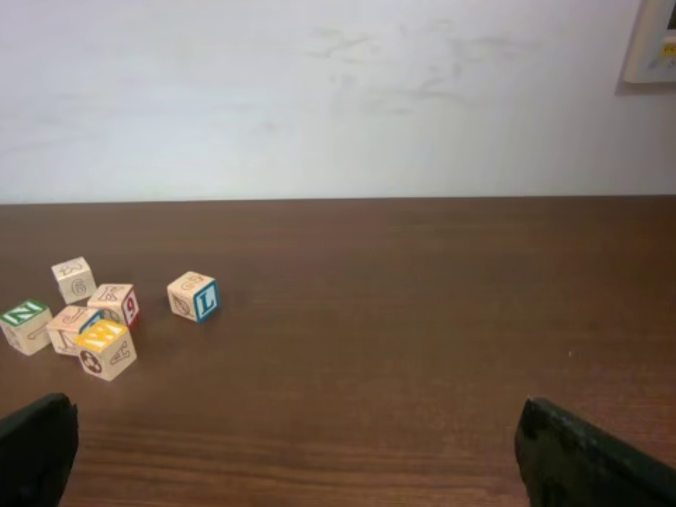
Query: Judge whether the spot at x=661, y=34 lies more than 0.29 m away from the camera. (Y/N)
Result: Y
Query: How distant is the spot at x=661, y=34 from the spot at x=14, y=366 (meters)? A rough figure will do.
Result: 0.73
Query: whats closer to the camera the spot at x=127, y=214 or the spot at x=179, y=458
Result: spot at x=179, y=458
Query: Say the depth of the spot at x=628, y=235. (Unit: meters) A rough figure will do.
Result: 0.54
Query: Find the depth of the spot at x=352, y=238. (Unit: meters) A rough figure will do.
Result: 0.54
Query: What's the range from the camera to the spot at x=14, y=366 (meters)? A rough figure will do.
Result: 0.34
